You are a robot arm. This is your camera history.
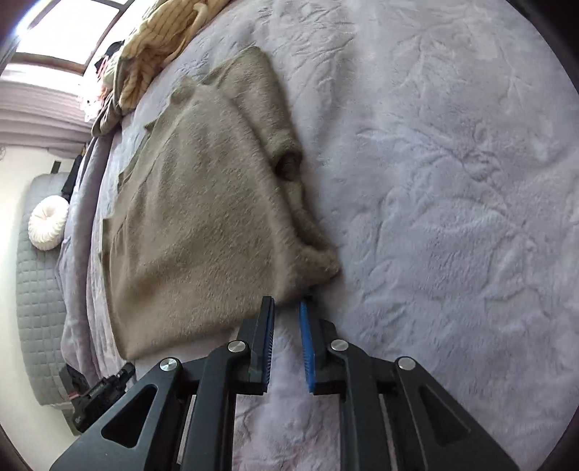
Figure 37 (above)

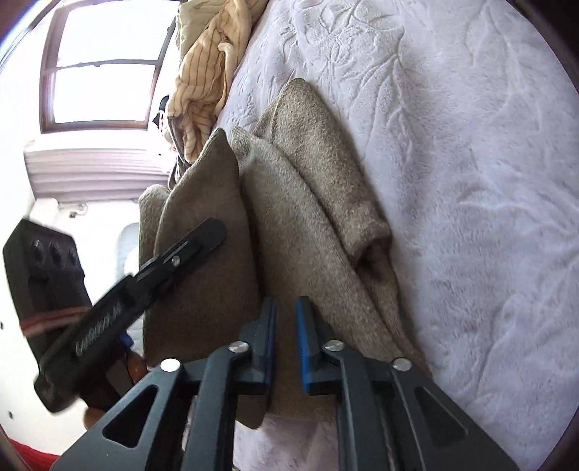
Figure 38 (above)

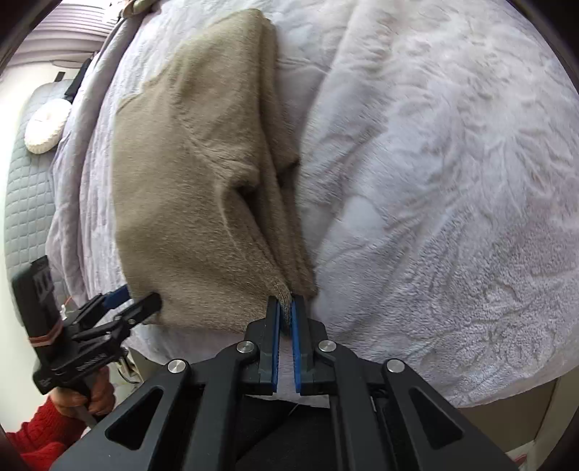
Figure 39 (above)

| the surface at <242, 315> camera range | 14 cm |
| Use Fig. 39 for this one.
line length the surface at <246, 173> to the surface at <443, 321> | 12 cm |
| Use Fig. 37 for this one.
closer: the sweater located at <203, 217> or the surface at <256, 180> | The surface at <256, 180> |
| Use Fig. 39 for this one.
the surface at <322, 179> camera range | 11 cm |
